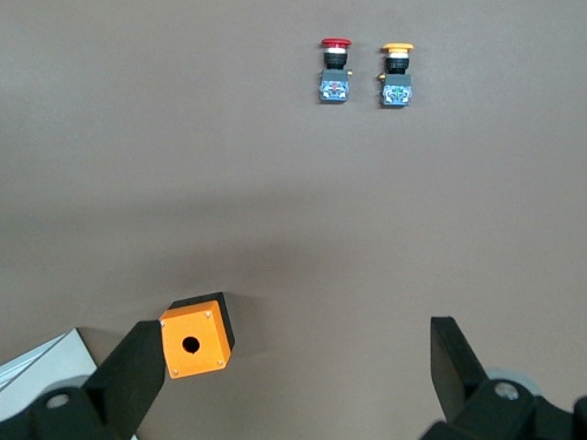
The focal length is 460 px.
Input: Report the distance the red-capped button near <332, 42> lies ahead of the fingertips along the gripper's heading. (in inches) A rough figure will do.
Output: 16 in
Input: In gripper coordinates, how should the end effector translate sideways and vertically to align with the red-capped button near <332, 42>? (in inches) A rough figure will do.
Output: right 1 in and up 6 in
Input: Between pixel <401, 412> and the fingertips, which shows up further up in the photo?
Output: the fingertips
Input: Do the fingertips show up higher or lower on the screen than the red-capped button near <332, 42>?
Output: lower
